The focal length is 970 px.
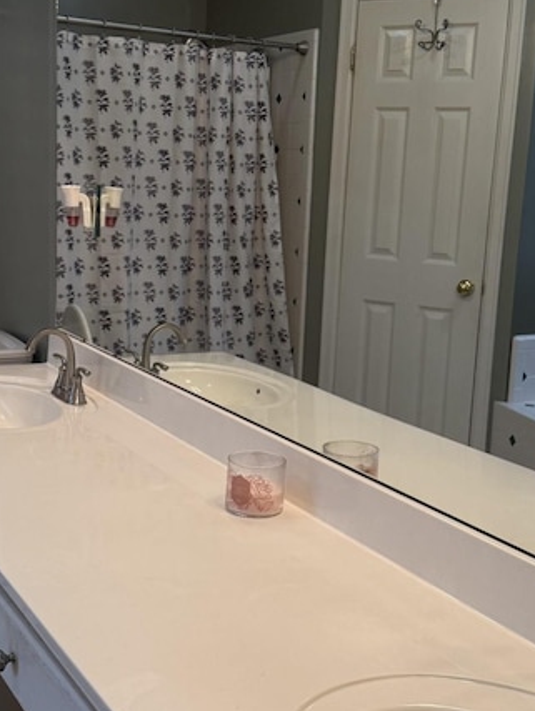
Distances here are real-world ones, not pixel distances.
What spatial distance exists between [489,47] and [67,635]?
0.93m

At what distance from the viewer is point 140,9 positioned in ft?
7.01

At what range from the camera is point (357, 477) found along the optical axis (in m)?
1.54

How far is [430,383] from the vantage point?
4.68 ft

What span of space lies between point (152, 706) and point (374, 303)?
0.72 m

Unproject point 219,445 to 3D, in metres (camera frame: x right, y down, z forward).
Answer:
(-0.10, 0.18, 1.92)

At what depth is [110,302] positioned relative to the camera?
93.1 inches

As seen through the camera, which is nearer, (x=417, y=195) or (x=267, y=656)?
(x=267, y=656)

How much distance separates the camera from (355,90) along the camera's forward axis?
4.92ft

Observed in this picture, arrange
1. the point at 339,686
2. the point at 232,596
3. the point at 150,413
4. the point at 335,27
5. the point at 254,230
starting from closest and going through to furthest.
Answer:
the point at 339,686
the point at 232,596
the point at 335,27
the point at 254,230
the point at 150,413

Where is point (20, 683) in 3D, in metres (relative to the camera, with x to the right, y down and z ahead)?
(-0.34, 0.45, 1.31)

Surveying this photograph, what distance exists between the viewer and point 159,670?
110 centimetres

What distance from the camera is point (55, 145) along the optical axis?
8.41 ft

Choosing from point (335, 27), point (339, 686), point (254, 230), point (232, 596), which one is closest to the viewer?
point (339, 686)

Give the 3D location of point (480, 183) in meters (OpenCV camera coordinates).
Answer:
(0.29, -0.23, 1.32)

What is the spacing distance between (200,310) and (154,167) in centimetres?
40

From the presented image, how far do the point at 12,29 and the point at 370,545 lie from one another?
2120 mm

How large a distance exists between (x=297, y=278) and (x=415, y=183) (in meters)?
0.34

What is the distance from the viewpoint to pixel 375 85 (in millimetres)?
1454

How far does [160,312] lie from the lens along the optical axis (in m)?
2.15

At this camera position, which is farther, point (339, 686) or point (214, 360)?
point (214, 360)

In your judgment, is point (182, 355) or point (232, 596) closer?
point (232, 596)

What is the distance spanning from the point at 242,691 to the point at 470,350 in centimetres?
57
